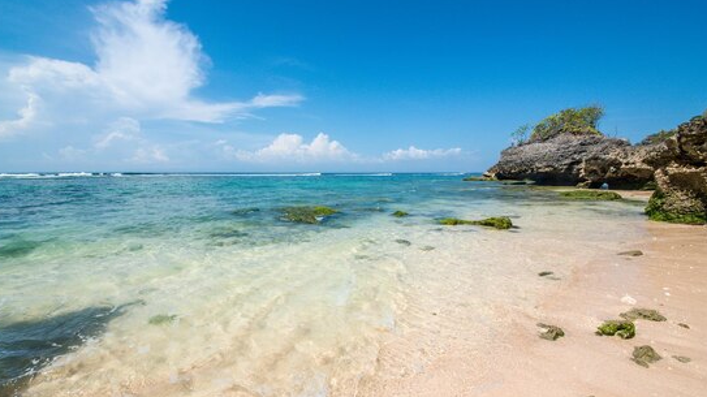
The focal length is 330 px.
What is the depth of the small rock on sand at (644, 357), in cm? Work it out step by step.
Edge pixels: (631, 356), (661, 356)
Actual size ≈ 38.7 cm
Apparent size = 661 − 631 = 30 px
Distance = focal length × actual size ÷ apparent size = 330 × 38.7 ÷ 30 = 425.7 cm
